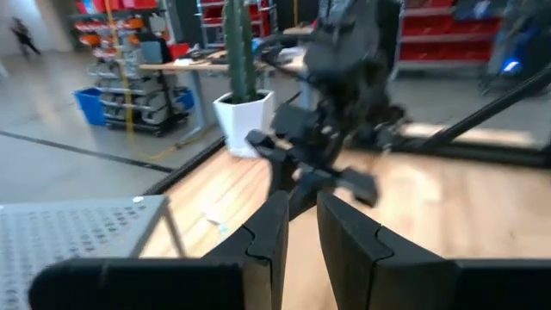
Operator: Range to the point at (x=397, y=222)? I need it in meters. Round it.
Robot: 0.46
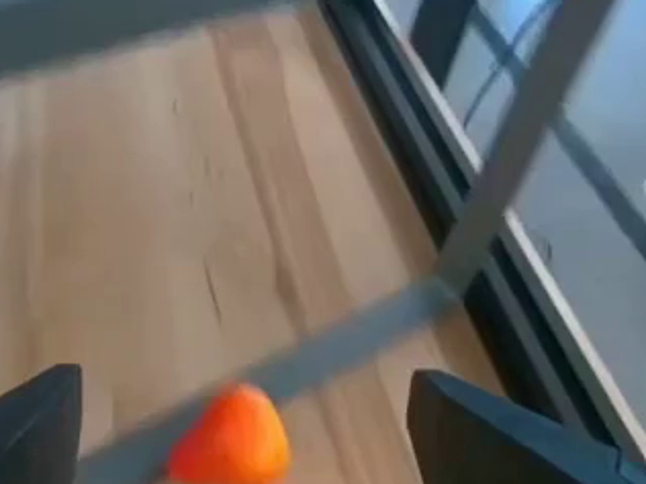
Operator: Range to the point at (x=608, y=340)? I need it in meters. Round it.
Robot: 1.45
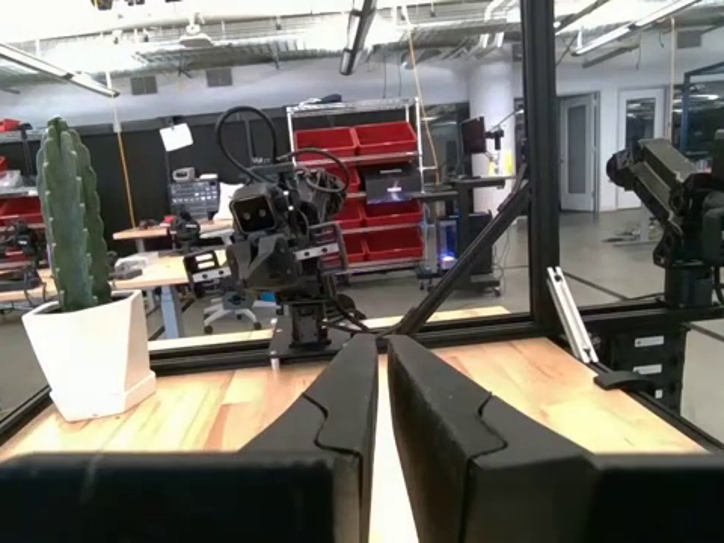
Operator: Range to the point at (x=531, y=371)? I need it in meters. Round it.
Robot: 0.64
